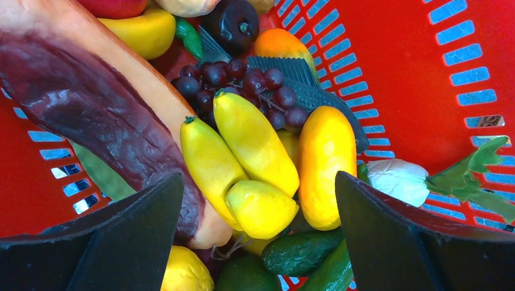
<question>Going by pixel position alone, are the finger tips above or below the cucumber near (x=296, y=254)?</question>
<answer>above</answer>
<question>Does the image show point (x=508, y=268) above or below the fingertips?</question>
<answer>below</answer>
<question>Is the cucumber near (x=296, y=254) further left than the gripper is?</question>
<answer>no</answer>
